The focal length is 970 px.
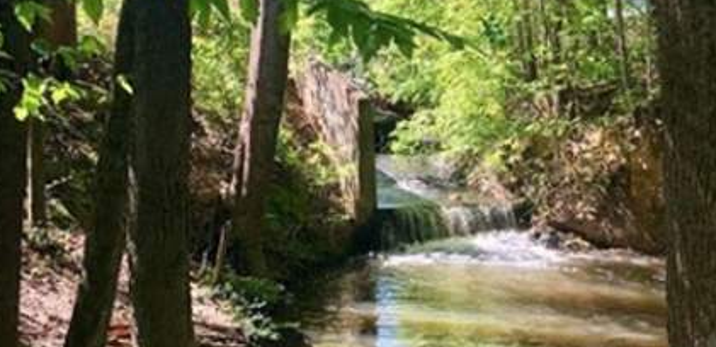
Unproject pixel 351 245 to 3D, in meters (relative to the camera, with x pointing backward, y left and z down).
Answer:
(-13.45, 0.09, 1.00)

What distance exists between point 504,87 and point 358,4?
14.1 m

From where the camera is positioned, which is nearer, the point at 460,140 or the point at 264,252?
the point at 264,252

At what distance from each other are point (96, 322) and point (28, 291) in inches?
131

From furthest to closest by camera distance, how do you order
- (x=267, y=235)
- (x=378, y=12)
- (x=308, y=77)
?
(x=308, y=77)
(x=267, y=235)
(x=378, y=12)

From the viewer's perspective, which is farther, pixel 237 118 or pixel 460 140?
pixel 460 140

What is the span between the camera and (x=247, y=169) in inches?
384

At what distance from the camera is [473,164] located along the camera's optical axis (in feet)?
63.2

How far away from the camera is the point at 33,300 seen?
21.6 feet

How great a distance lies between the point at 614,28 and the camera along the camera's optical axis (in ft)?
46.2

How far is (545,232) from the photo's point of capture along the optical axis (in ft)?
49.6

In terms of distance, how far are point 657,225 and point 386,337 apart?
573cm

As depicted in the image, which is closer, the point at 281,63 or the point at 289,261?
the point at 281,63

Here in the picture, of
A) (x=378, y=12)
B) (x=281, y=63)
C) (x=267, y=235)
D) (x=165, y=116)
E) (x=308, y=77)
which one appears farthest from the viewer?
(x=308, y=77)

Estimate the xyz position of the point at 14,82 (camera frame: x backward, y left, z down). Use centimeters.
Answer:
(-347, 121, -32)

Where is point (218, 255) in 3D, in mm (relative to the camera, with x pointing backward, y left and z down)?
(-8900, 1270, 752)

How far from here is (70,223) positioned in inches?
345

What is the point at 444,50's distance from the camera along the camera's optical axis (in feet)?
48.6

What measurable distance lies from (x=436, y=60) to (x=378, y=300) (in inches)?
262

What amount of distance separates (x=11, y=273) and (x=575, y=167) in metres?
11.9

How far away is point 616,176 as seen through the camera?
13.9m

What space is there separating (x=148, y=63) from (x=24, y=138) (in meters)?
0.55

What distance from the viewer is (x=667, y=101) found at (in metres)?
1.74
